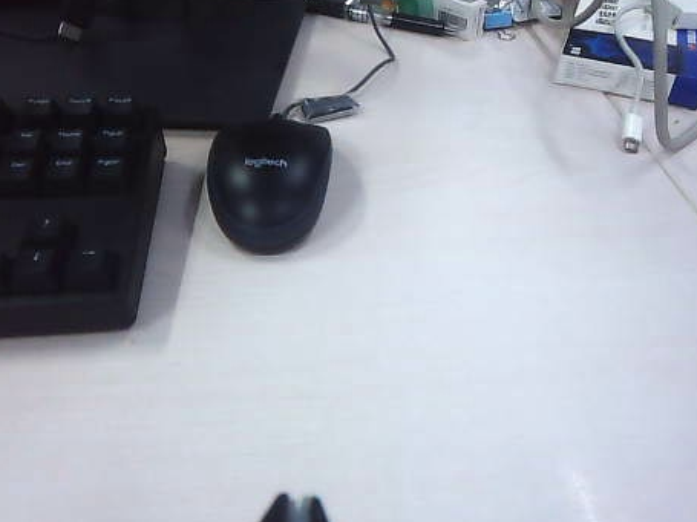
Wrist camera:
Is the mouse located at 268,167 positioned to the left or right of the gripper in this frame?
[A] left
[B] right
Answer: A
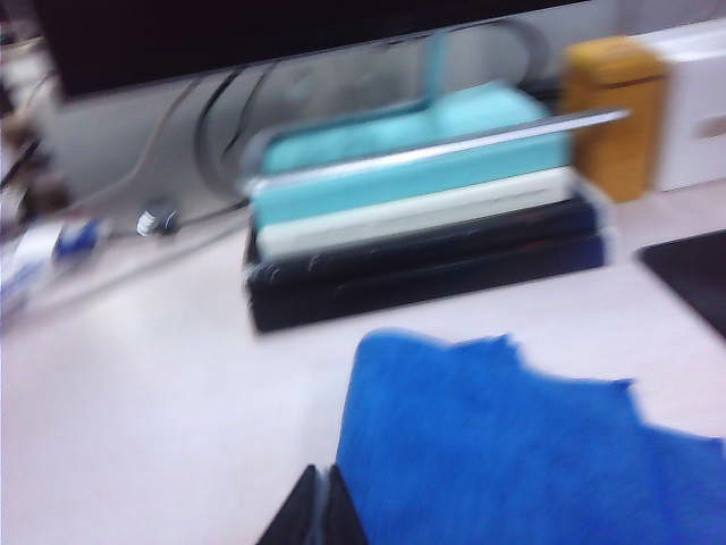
Is the blue rag located at 462,451 positioned to the left or right of the gripper in this frame?
[A] right
[B] left
Answer: A
